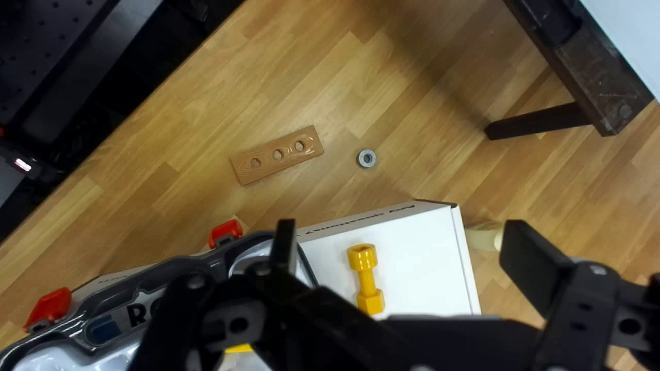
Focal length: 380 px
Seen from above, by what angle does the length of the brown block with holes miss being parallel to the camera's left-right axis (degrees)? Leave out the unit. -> 22
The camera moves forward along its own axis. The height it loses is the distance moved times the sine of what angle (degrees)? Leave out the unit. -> 80
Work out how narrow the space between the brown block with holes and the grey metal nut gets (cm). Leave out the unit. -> 5
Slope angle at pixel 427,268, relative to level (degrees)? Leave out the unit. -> 3
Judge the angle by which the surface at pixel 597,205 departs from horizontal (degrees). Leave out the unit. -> 0
